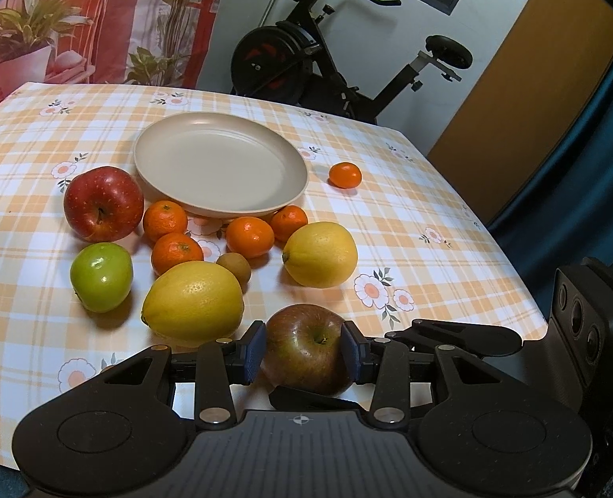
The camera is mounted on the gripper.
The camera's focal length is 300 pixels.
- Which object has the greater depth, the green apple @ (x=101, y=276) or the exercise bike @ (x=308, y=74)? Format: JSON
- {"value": "exercise bike"}
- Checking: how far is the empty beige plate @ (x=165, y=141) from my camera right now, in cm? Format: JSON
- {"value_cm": 30.1}
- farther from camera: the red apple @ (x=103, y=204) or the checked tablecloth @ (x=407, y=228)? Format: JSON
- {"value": "checked tablecloth"}
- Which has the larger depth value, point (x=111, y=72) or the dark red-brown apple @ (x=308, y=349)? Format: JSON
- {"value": "point (x=111, y=72)"}
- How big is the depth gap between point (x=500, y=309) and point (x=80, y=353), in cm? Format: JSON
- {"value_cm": 20.7}
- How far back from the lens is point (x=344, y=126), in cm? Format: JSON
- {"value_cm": 55.4}
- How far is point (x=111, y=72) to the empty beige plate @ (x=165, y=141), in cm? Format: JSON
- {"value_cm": 56.8}
